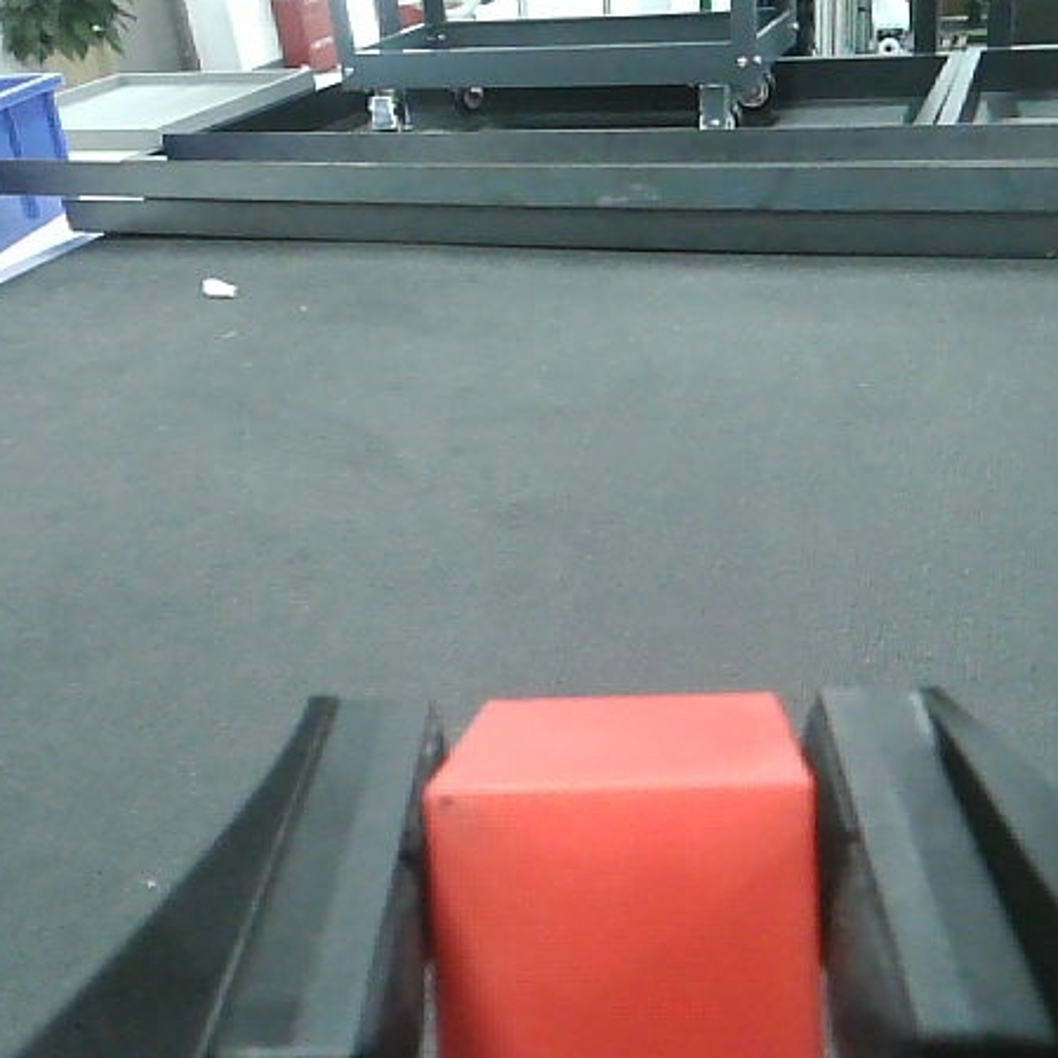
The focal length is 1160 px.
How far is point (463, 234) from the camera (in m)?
1.100
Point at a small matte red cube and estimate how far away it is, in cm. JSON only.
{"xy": [623, 873], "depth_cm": 9.7}
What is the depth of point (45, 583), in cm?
65.0
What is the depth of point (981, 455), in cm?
67.8
